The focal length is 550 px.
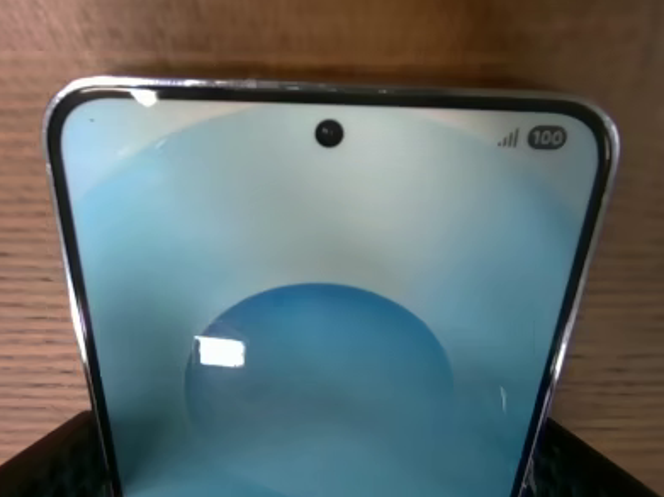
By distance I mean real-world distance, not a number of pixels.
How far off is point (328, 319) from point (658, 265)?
5.6 centimetres

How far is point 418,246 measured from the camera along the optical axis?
0.072m

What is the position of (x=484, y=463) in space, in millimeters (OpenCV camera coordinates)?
(24, 35, 89)

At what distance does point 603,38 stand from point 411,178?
0.033 metres

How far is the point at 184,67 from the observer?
0.074 metres

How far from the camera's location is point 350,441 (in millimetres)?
86

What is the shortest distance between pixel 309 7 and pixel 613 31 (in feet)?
0.133

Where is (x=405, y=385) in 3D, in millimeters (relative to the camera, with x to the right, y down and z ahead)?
(11, 20, 82)

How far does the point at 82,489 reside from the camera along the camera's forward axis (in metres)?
0.084

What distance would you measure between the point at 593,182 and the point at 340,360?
41 mm

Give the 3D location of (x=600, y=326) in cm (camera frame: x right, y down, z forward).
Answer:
(4.6, 1.3, 9.5)

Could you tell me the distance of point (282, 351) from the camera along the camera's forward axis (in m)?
0.079

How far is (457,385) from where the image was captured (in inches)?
3.23

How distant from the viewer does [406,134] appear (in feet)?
0.219

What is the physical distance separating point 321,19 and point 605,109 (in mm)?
41

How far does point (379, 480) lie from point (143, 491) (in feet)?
0.128

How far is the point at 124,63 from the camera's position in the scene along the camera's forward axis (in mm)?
73

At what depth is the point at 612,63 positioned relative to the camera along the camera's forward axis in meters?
0.075
